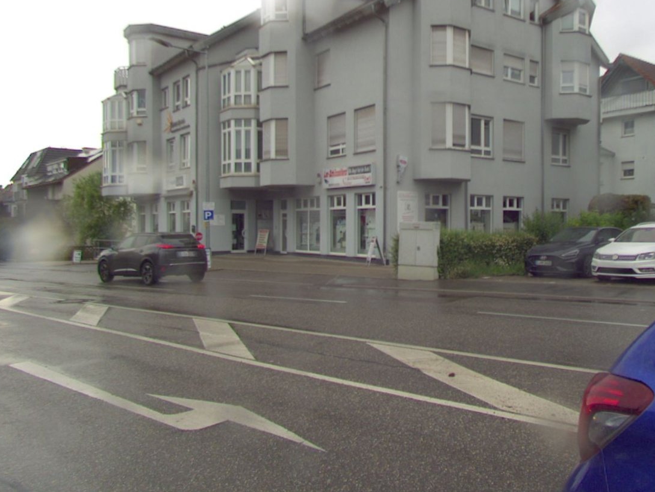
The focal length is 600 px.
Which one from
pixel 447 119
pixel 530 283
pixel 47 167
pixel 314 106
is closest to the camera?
pixel 530 283

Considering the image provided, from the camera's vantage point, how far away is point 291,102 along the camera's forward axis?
25.6m

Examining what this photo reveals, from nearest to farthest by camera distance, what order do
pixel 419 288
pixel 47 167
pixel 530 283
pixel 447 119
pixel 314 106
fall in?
pixel 530 283
pixel 419 288
pixel 447 119
pixel 314 106
pixel 47 167

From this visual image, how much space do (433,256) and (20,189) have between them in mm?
77175

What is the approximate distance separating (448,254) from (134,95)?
77.4 feet

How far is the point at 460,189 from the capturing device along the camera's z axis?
23732 millimetres

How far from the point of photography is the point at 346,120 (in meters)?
24.0

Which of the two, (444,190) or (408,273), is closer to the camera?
(408,273)

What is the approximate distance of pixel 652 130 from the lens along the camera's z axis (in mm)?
36447

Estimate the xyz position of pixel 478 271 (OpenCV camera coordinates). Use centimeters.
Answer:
(432, 69, 1685)

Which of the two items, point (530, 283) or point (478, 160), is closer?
point (530, 283)

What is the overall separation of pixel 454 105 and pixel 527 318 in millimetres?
14065

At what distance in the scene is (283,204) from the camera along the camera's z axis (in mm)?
29448

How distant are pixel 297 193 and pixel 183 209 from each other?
7027 millimetres

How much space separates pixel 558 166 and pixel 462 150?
7.65 metres

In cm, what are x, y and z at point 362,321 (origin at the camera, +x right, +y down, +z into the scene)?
(57, 118, 974)

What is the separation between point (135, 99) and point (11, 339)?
26759 millimetres

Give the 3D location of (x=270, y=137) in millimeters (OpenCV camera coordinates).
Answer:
(-2412, -4541, 25987)

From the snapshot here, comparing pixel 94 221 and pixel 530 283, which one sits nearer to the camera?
pixel 530 283

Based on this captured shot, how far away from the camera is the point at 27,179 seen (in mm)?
74537

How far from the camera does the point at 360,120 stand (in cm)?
2337

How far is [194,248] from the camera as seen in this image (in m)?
16.9

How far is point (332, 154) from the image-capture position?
25519 millimetres
